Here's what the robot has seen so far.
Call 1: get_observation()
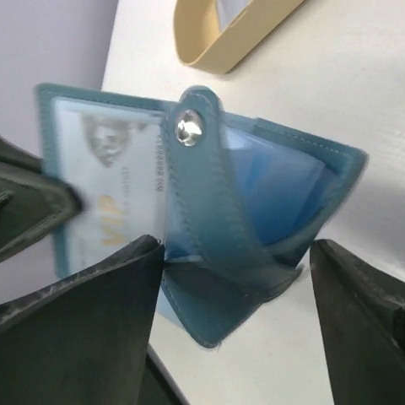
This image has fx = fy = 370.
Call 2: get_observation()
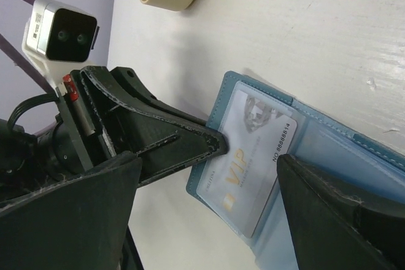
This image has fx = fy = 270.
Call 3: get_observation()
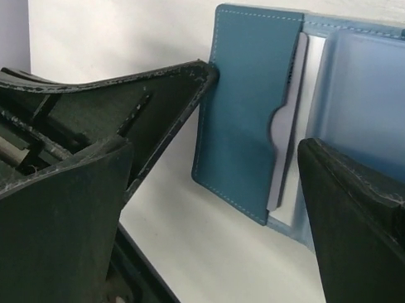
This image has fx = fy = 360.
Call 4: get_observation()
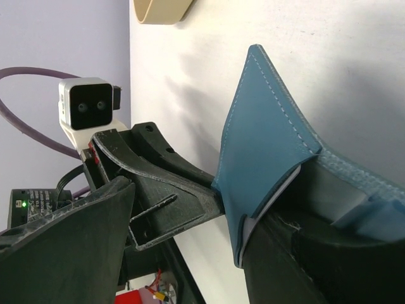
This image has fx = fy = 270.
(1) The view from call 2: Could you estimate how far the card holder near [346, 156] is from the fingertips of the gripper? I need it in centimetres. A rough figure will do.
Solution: around 7 centimeters
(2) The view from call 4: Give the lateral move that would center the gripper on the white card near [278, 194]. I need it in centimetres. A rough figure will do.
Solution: 3 centimeters right
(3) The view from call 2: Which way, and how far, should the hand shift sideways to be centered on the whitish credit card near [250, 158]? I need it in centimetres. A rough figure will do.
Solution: 3 centimeters right
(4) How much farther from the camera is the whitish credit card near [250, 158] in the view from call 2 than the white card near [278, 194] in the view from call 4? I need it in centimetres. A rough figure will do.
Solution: 9 centimeters
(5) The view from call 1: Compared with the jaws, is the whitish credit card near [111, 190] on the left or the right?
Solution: left
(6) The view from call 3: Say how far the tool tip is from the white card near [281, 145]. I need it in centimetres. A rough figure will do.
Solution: around 4 centimeters
